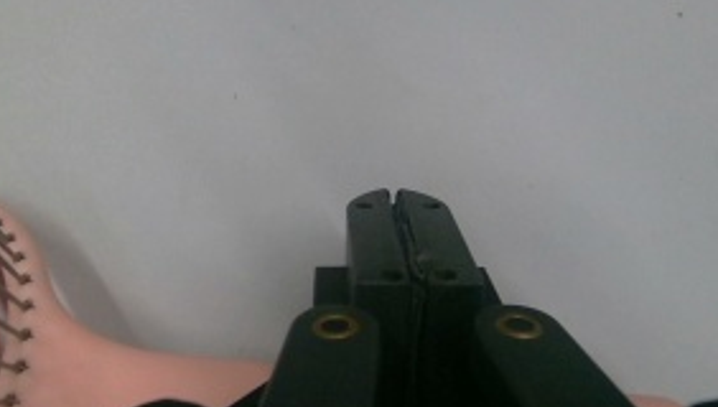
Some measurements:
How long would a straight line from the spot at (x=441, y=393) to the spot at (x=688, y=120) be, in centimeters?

11.7 centimeters.

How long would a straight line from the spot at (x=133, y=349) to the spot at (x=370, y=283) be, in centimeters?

3.9 centimeters.

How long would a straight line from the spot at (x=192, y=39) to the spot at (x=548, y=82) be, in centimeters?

9.2 centimeters.

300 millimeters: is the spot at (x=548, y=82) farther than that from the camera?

No.

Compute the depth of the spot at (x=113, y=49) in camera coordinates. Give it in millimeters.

129 millimeters.

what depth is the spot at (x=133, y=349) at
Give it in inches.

3.3 inches.

